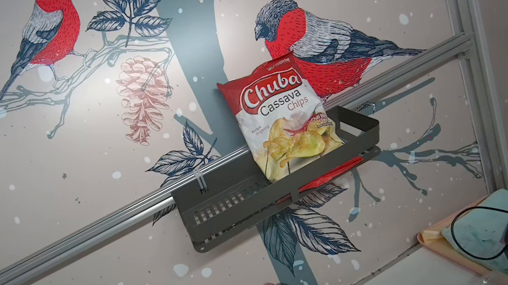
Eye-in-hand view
Judging by the image, how wide do you think the chips bag at (282,117) is? Answer in cm. Roughly is fine. Don't use digits.
=> Sixteen centimetres.
